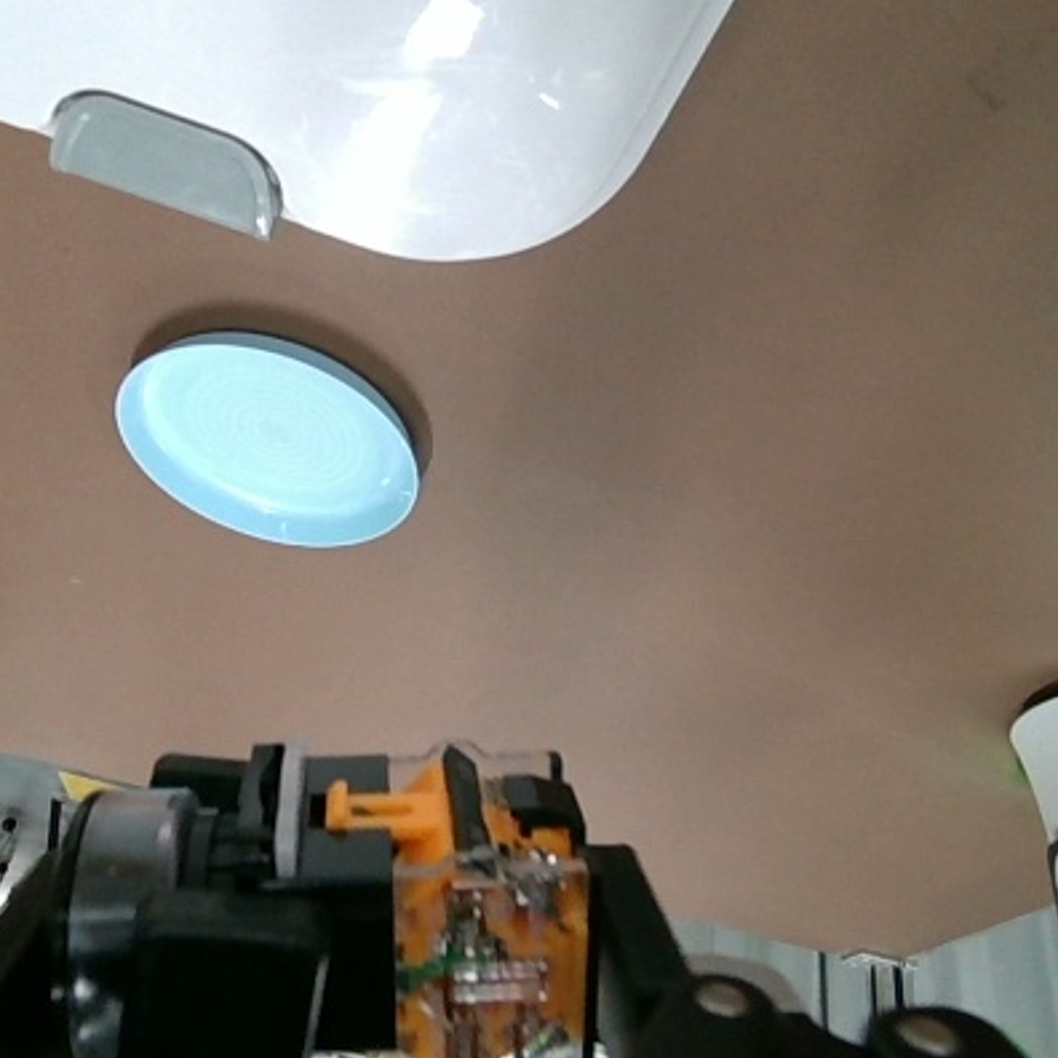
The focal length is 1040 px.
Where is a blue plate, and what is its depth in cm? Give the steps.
Position in the image: (271, 439)
Opposite edges: (125, 380), (415, 496)
Size in the image = √((415 - 125)² + (496 - 380)²) = 312 px
Actual size ≈ 18.5 cm
Depth = focal length × actual size / size in the image = 1040 × 18.5 / 312 = 61.7 cm
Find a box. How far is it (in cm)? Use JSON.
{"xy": [351, 49], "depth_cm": 25.2}
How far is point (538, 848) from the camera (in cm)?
13.1
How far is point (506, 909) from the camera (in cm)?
12.3
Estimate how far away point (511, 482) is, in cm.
62.7
